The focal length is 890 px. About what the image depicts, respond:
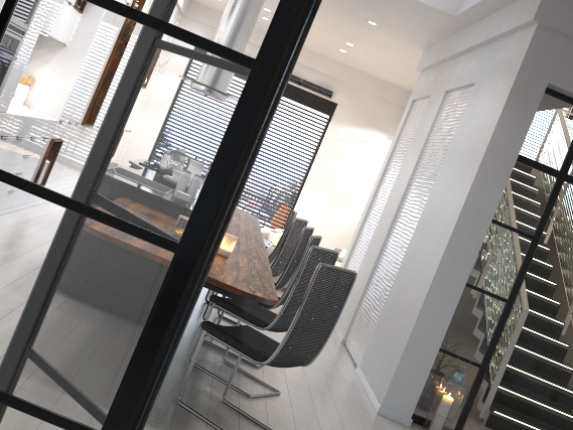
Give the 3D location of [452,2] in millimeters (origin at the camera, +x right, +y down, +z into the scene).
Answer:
(1588, -2027, 8436)

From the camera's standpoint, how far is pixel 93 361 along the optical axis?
232 cm

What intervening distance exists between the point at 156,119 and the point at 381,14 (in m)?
7.81

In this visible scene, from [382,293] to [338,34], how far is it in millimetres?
5045

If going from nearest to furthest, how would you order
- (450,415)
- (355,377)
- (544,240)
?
(450,415)
(355,377)
(544,240)

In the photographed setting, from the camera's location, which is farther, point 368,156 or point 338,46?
point 368,156

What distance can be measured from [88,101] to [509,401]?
6.70 m

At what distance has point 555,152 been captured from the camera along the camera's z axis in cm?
677

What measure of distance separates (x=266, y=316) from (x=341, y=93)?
30.7 ft

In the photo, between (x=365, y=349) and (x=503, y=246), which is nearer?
(x=503, y=246)

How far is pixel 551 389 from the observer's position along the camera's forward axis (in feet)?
27.9

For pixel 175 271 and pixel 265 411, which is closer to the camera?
pixel 175 271

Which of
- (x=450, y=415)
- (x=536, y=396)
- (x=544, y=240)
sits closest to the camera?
(x=450, y=415)

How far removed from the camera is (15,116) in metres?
2.26

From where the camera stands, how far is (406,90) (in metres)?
14.8

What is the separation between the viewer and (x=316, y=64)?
14696 millimetres

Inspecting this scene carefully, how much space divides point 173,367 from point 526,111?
10.3 feet

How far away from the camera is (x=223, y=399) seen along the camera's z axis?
17.3 ft

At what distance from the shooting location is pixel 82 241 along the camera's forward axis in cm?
230

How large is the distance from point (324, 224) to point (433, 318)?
330 inches

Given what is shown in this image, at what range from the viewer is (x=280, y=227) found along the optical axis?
595 inches

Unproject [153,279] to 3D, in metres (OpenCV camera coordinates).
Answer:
(-0.34, 0.16, 2.31)

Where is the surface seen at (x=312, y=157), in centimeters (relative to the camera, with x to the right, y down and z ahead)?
(44, -97, 1500)
